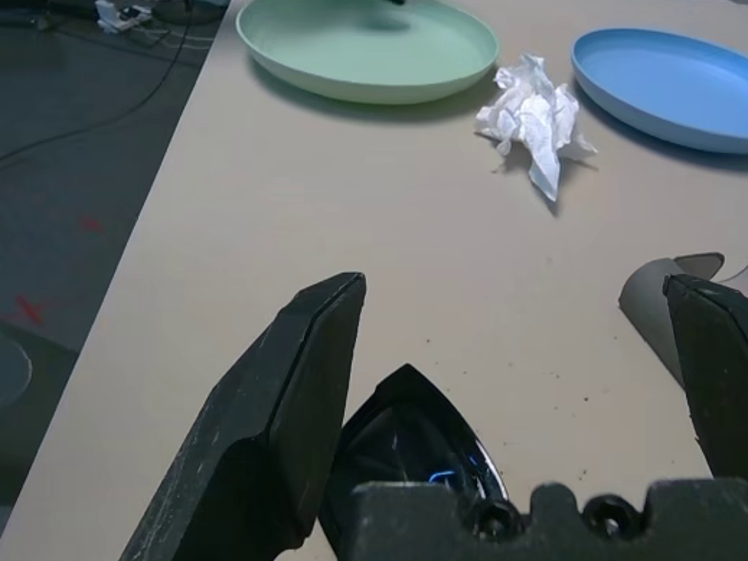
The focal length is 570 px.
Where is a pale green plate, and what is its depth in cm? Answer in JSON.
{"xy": [335, 41], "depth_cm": 43.0}
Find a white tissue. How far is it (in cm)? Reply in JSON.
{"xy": [533, 113], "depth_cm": 33.7}
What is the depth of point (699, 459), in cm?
20.5
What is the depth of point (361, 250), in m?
0.260
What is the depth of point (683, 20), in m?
0.626
